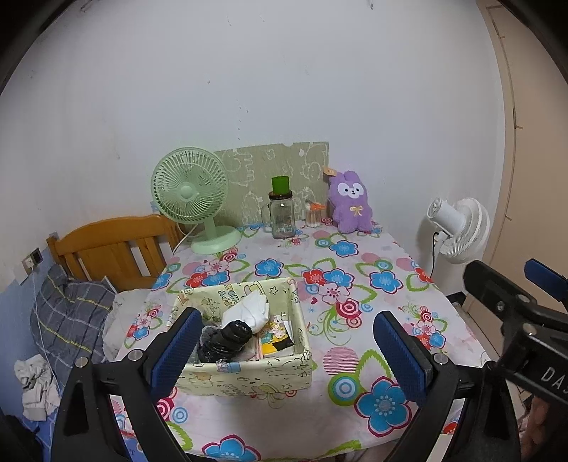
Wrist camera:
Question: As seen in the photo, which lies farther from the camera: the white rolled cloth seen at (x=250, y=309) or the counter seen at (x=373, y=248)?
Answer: counter

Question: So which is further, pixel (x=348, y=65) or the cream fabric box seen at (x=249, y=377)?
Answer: pixel (x=348, y=65)

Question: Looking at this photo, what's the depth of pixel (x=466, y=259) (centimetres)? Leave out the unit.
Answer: 63.6

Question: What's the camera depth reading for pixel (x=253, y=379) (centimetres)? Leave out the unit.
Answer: 23.7

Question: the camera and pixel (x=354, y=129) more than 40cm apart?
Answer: Yes

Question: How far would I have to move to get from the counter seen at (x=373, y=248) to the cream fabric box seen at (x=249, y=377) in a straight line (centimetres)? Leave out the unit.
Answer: 49.4

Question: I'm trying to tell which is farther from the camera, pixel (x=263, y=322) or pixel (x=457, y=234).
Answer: pixel (x=457, y=234)

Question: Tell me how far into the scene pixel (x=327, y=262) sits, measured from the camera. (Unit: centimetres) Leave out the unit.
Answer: 55.7

